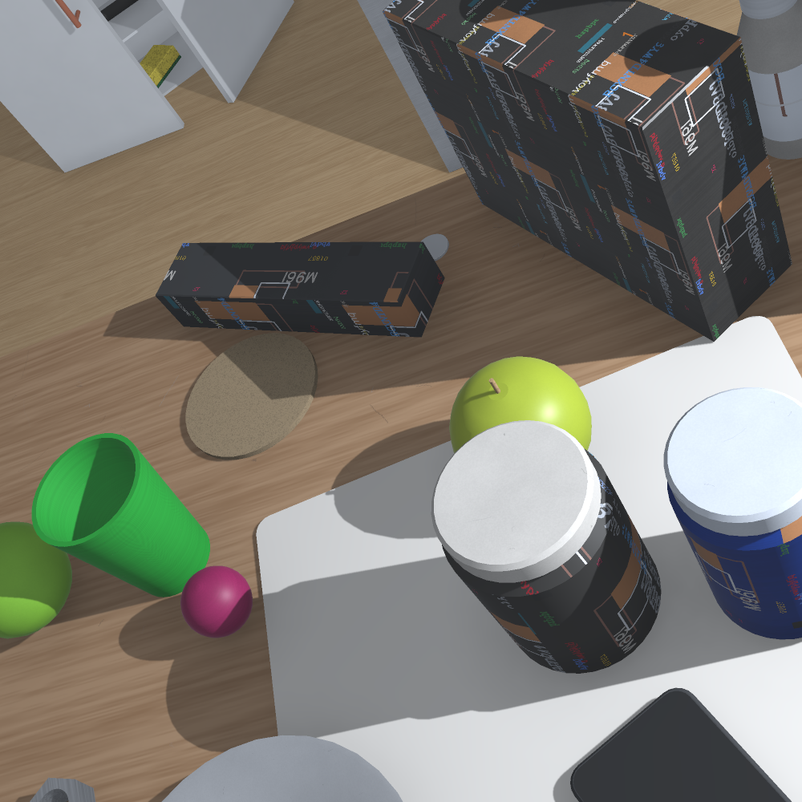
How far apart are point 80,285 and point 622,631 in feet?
5.812

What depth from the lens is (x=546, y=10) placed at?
0.566m

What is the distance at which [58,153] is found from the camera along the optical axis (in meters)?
2.305

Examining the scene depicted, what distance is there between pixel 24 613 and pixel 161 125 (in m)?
1.743

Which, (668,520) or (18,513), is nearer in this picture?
(668,520)

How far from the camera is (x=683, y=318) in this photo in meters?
0.620

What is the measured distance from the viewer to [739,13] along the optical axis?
1785 mm

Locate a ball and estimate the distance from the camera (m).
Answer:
[216,601], 0.611 m

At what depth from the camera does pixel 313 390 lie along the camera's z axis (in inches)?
28.15

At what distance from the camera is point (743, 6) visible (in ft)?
1.954

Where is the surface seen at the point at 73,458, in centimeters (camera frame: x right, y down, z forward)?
(-18.8, 3.3, 64.6)

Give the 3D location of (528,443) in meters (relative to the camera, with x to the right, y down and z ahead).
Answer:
(0.054, 0.018, 0.484)

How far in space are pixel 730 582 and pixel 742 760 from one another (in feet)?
0.257

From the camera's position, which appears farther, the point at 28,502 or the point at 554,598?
the point at 28,502

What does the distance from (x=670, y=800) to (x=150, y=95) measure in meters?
1.965

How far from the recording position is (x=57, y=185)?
2336 mm

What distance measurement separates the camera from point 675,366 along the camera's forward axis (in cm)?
61.4

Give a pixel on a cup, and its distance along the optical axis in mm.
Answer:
[138, 532], 616 mm
